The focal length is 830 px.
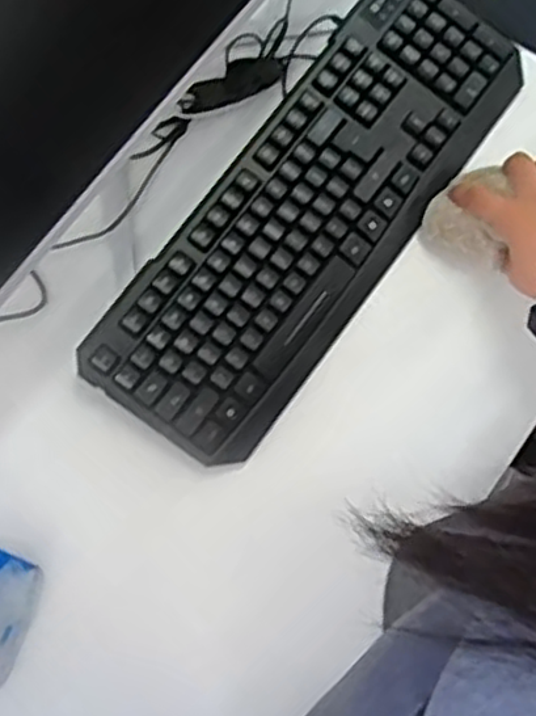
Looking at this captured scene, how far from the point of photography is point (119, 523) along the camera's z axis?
2.179 feet

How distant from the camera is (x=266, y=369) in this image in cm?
64.0

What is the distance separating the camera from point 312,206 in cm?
66.0

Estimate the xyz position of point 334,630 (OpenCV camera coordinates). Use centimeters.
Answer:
(5.3, 21.8, 66.3)

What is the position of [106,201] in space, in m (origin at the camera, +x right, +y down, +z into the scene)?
(-0.133, -0.129, 0.688)

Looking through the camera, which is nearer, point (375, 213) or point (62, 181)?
point (375, 213)

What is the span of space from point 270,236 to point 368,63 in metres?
0.17

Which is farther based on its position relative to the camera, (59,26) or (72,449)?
(59,26)

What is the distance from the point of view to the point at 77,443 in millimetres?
665

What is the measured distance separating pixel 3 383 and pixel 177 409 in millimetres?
146

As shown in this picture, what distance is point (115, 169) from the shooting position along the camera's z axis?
2.259 ft

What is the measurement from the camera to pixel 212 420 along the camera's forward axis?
631mm

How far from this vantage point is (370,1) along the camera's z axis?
70.0cm

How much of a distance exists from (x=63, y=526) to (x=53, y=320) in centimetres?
16.5

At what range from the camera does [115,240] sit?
681 mm

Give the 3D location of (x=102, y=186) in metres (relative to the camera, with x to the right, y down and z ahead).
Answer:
(-0.136, -0.141, 0.684)

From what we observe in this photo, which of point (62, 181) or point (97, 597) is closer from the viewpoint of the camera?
point (97, 597)

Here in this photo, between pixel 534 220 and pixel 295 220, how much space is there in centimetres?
18.1

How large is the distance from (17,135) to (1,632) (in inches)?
20.18

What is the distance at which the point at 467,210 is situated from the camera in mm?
661

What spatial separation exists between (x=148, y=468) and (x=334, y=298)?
0.20m
